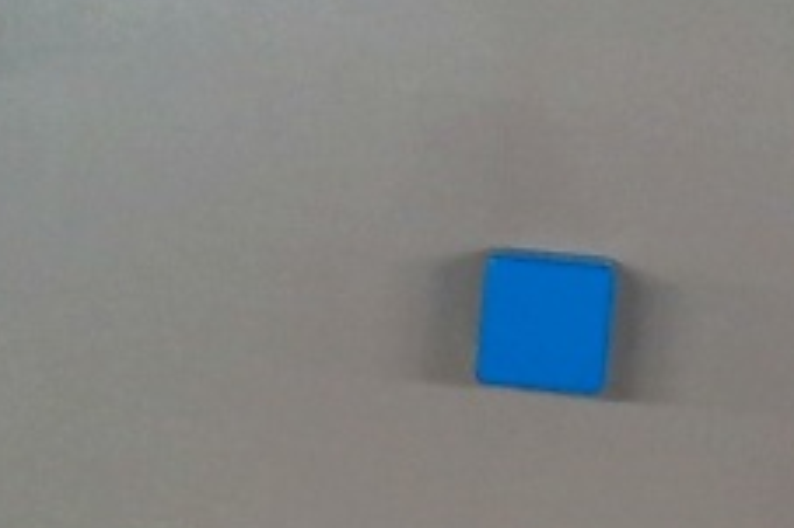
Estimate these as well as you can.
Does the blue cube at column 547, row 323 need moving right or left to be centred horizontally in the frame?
Left

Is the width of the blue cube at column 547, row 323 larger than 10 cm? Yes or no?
No

